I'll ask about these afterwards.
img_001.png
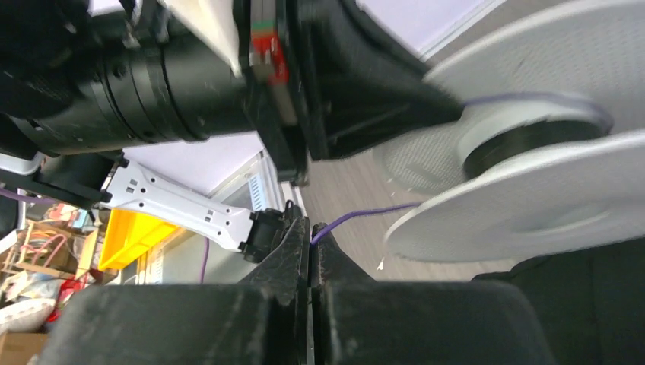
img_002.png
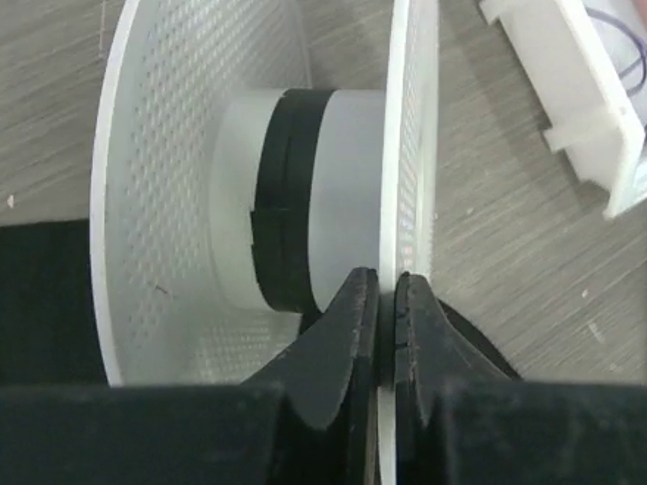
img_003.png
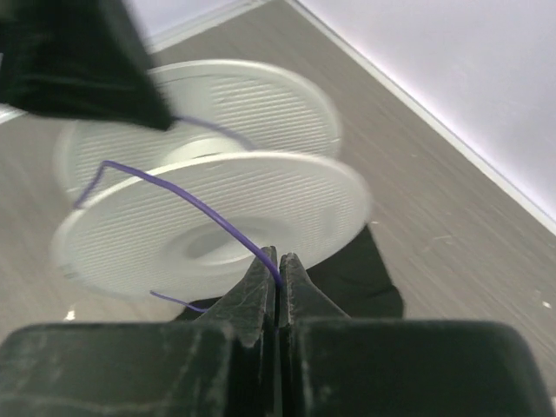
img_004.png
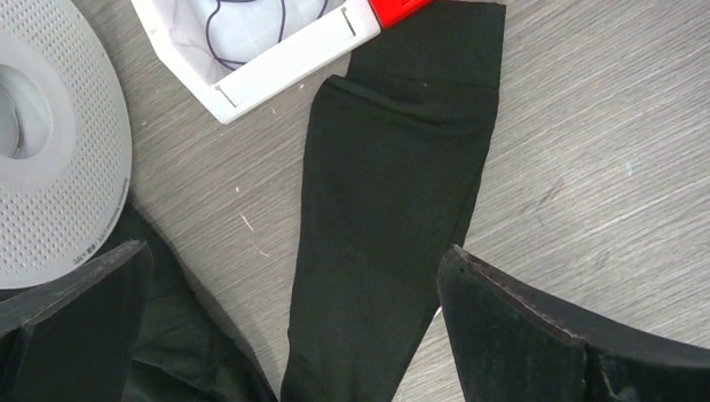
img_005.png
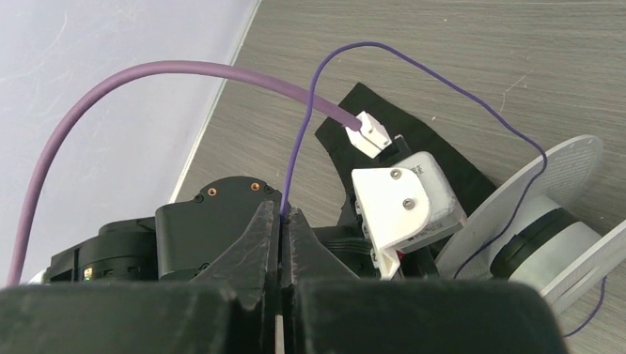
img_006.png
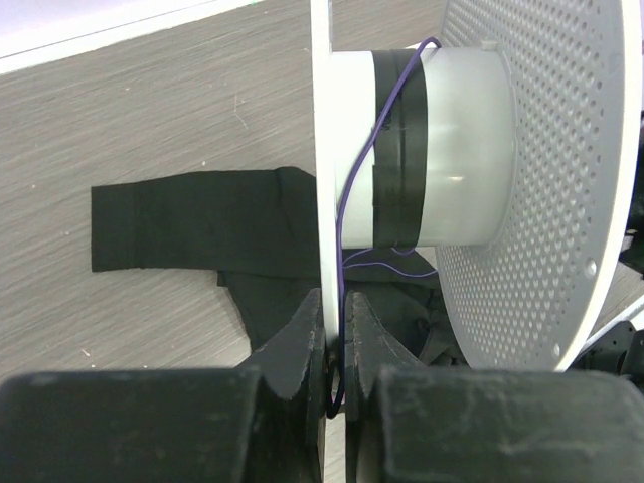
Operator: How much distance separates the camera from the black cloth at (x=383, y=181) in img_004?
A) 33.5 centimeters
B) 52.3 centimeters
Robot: A
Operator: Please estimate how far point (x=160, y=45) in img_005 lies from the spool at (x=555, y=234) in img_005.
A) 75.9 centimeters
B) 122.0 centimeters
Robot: A
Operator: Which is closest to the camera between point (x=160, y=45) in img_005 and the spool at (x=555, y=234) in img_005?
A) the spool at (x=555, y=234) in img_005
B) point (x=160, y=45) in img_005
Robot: A
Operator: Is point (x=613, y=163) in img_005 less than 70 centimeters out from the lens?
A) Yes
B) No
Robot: A
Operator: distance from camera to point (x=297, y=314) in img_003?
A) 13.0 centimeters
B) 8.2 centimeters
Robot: B
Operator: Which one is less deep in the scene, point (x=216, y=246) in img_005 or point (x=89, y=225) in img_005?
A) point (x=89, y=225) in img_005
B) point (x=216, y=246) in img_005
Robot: B
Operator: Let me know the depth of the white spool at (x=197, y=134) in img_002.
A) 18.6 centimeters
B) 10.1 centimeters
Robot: A
